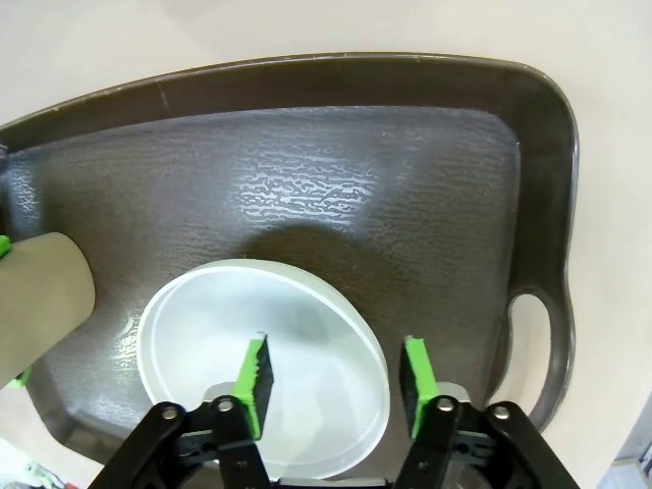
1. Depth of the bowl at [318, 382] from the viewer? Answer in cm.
around 16.7cm
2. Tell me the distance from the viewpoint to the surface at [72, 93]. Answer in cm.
around 17.6cm
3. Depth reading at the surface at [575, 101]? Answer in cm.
around 13.9cm
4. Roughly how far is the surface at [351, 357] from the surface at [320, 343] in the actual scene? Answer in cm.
around 1.5cm
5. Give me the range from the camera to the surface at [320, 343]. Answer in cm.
around 16.4cm
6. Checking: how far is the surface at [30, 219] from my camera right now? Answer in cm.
around 21.1cm
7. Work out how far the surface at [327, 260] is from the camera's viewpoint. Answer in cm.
around 18.1cm
